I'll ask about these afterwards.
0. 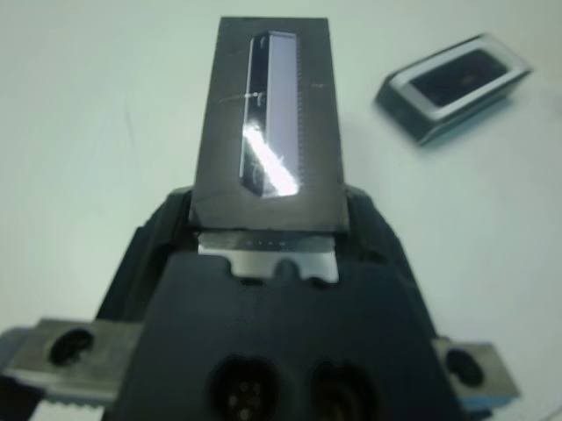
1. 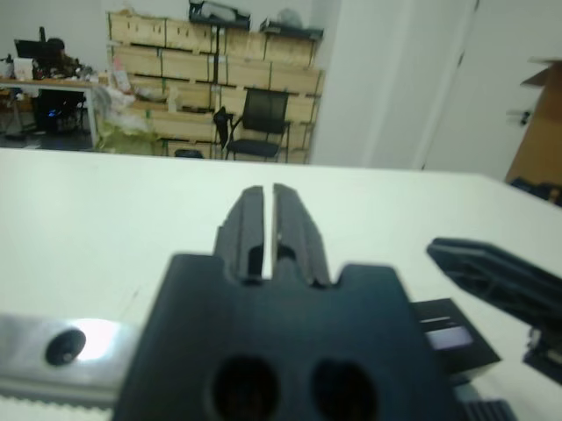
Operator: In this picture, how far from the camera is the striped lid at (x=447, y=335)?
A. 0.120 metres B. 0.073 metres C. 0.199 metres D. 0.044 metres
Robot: C
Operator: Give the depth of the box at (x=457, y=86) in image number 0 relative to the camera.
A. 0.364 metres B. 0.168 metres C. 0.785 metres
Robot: B
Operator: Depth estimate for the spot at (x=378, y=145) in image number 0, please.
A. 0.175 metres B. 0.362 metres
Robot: A
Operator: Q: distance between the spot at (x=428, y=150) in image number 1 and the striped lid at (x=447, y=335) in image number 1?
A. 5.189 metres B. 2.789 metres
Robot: B
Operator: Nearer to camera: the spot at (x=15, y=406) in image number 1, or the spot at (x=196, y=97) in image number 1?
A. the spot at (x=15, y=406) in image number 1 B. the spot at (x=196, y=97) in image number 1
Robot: A
